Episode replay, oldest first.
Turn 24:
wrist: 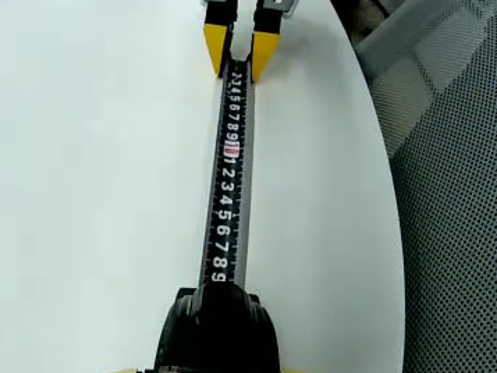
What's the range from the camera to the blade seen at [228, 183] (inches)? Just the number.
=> 7.9
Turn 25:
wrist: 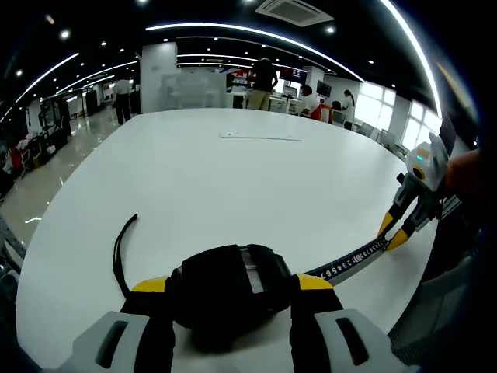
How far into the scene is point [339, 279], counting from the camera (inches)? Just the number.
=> 5.9
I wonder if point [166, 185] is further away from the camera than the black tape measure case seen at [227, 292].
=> Yes
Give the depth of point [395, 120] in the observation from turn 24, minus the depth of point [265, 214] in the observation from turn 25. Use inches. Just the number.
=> 1.7
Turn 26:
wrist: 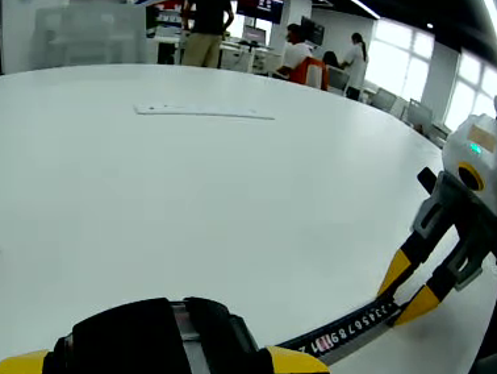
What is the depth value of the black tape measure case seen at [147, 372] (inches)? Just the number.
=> 2.6
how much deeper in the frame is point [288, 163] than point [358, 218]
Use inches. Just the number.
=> 2.6
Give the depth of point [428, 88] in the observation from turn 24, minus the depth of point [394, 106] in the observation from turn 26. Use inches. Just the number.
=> -155.3
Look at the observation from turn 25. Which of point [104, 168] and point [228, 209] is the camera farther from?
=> point [104, 168]
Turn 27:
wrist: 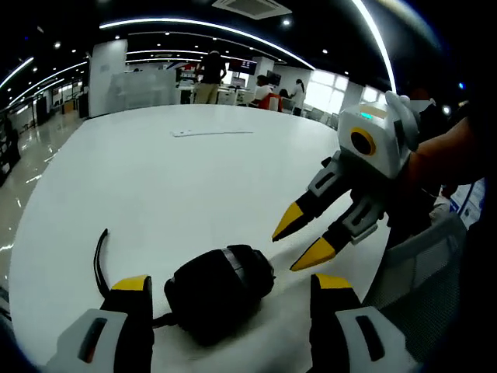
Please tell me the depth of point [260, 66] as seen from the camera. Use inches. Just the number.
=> 197.7
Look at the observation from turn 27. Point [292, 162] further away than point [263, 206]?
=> Yes
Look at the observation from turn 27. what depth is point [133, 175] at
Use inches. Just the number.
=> 10.7
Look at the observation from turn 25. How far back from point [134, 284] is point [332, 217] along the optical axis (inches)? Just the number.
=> 4.0
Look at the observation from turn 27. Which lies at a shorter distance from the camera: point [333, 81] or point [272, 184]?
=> point [272, 184]
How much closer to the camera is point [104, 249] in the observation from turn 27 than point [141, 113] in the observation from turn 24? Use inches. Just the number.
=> 2.9
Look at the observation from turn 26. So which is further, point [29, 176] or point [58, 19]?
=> point [58, 19]
